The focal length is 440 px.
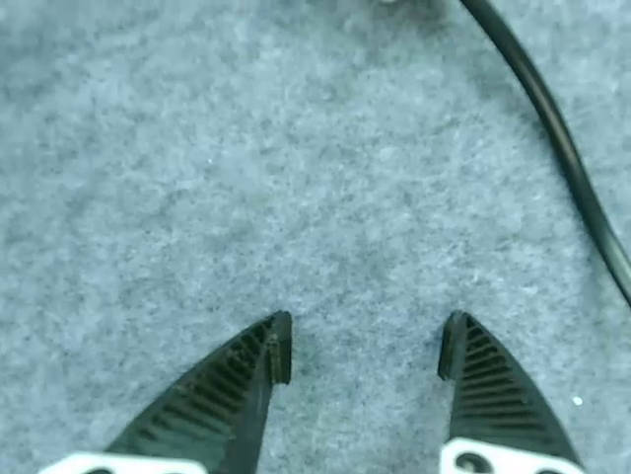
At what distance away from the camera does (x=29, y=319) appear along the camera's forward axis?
0.131 meters

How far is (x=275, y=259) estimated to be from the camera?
128mm

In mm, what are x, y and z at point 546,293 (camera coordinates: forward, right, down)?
(126, 61, 16)

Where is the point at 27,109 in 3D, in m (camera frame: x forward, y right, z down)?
(0.128, -0.086, -0.037)

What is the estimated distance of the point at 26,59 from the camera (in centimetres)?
12.7

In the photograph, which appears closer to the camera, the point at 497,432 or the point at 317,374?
the point at 497,432

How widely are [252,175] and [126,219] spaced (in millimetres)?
39

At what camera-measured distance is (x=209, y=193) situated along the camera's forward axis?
0.128 metres

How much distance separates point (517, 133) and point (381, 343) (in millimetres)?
70

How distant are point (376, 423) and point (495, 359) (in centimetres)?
4.5

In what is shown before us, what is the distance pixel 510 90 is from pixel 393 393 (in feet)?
0.299

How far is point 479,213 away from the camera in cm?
12.5

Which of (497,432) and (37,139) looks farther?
(37,139)

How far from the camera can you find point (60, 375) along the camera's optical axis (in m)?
0.132

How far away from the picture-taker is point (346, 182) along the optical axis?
0.414 feet

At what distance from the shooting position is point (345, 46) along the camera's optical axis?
124 millimetres

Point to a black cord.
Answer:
(561,147)
